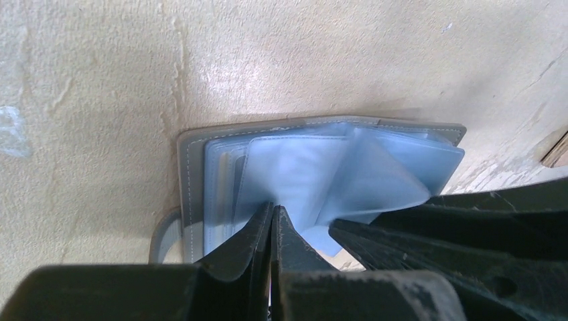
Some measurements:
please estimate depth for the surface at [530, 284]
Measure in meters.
It's about 0.099 meters away.
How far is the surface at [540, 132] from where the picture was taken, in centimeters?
About 31.2 centimeters from the camera.
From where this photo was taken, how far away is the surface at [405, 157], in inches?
I'd say 6.0 inches.
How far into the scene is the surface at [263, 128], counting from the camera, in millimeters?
Roughly 128 millimeters from the viewpoint.
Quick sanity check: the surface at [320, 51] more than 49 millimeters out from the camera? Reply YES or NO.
YES
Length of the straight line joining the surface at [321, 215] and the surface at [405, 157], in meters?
Around 0.057 meters, point to point.
